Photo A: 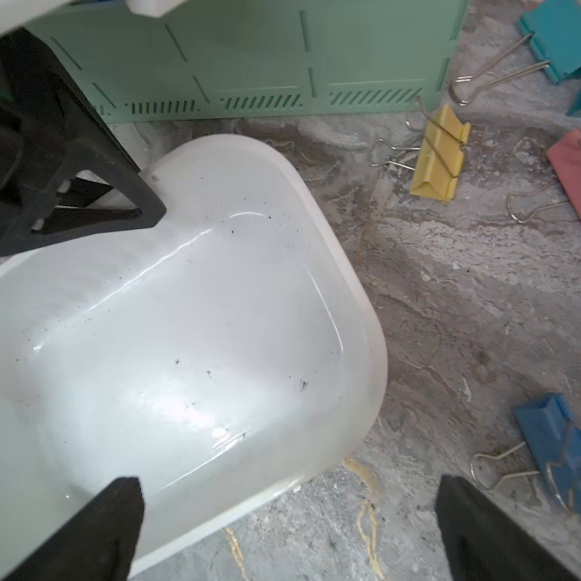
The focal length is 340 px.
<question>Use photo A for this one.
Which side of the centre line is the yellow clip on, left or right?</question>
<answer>right</answer>
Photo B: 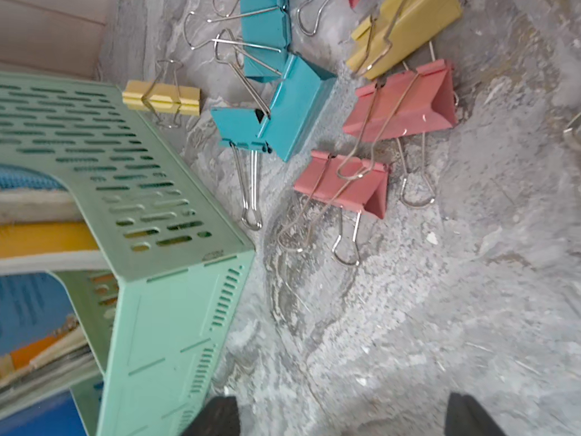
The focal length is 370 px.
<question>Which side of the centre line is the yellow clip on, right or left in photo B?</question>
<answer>right</answer>
